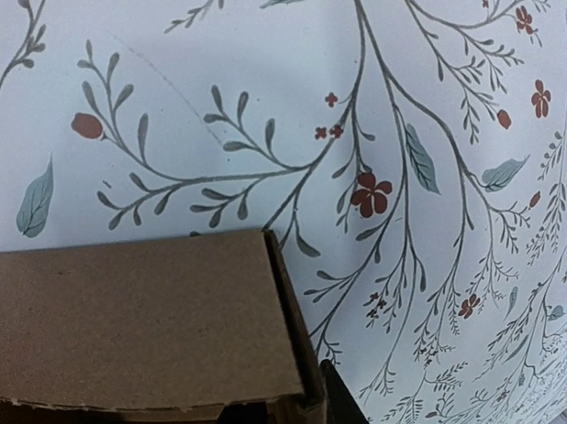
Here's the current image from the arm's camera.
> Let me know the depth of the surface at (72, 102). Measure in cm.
Roughly 7 cm from the viewpoint.
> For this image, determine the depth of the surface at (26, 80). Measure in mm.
Estimated at 67 mm.
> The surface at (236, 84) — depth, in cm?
It's about 8 cm away.
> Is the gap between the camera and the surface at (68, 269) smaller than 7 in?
Yep
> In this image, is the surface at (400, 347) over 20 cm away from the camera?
Nope
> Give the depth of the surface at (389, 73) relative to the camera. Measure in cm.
About 9 cm.
